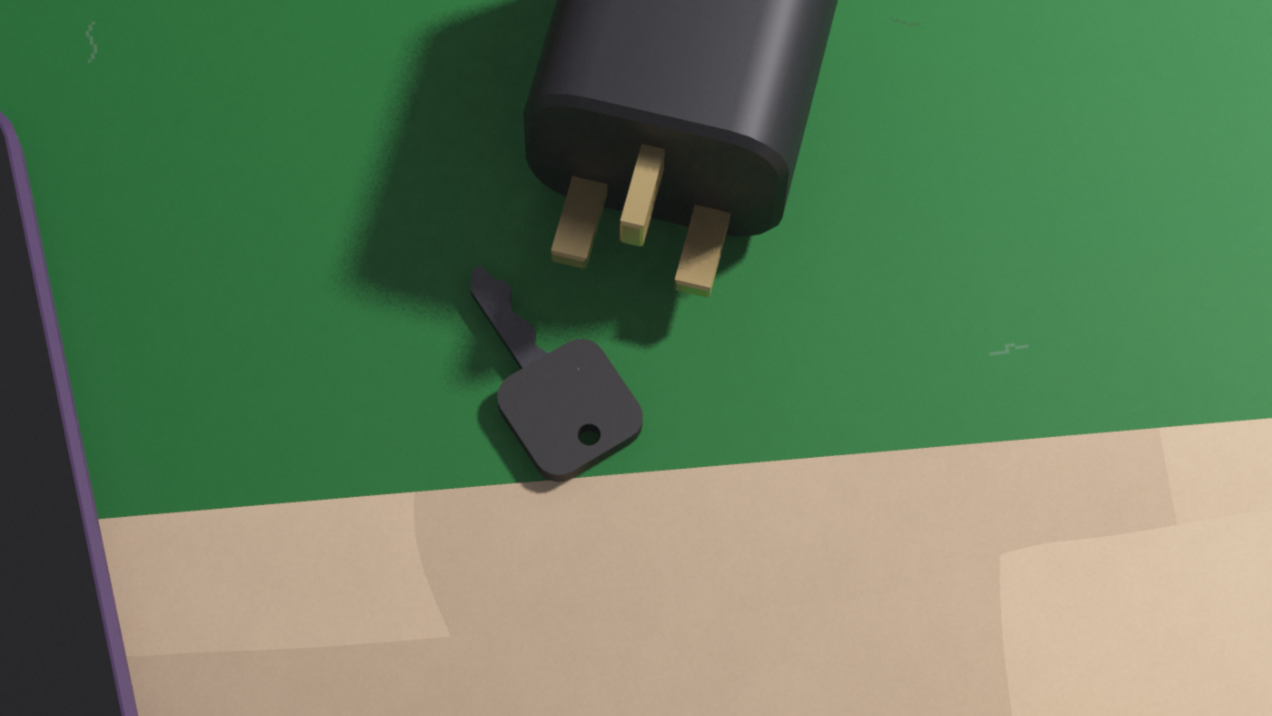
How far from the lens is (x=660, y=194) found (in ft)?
1.611

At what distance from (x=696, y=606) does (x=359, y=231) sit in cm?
9.1

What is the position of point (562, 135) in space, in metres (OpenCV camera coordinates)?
(-0.012, -0.038, 0.479)

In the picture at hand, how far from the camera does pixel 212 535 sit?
0.479 meters

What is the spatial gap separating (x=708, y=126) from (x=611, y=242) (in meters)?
0.043

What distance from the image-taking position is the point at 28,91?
0.510 m

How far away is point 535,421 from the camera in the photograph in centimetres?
48.4

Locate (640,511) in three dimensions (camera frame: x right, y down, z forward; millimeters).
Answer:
(1, 26, 482)

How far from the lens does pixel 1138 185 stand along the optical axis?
1.662 feet

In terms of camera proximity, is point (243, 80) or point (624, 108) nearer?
point (624, 108)

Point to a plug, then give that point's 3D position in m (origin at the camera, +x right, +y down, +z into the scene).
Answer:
(673, 118), at (0.006, -0.040, 0.466)

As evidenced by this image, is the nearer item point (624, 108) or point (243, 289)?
point (624, 108)

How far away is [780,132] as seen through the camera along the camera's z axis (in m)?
0.469

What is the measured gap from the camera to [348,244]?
500 millimetres

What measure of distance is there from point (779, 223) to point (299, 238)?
0.085m

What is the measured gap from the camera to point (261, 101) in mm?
510

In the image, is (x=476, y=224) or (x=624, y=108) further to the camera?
(x=476, y=224)

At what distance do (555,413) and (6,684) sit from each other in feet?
0.335
